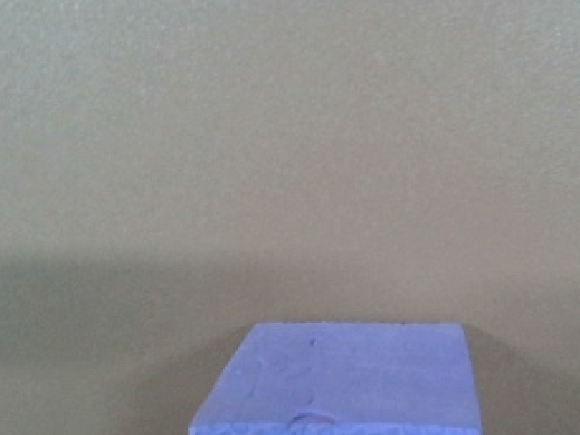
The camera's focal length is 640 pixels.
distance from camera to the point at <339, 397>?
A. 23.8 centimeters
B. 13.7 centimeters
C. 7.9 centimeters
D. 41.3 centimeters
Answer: B
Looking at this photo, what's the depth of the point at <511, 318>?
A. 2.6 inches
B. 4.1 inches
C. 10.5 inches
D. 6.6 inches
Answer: D
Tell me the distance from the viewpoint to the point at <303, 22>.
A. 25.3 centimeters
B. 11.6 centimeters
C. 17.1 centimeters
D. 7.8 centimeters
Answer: C
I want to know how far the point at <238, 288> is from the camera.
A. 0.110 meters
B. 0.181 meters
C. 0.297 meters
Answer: B
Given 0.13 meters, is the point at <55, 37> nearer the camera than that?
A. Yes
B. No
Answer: B
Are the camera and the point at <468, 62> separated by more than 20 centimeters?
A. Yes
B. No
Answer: B
